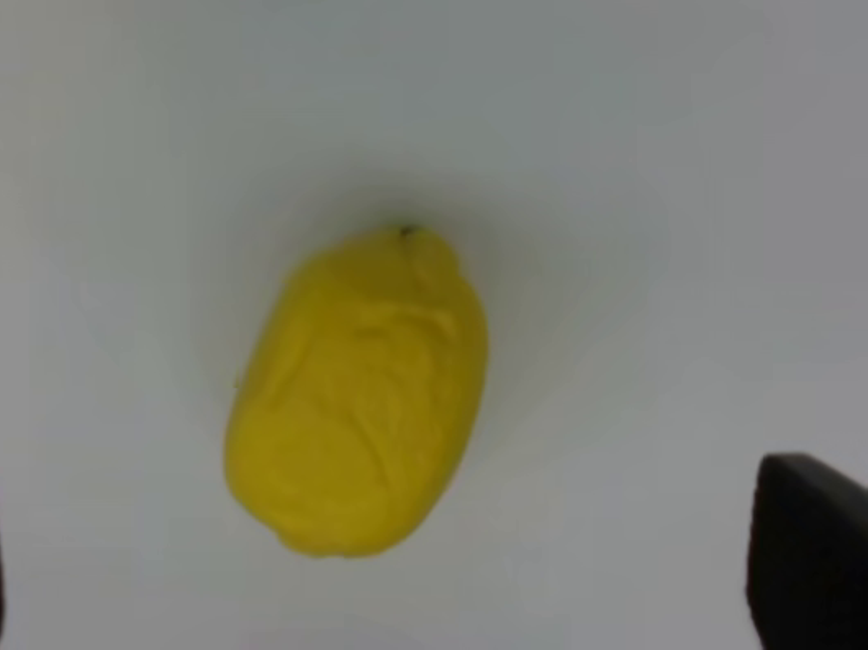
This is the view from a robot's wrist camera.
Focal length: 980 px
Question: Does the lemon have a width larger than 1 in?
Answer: yes

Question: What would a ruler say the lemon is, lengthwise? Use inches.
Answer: 3.5 in

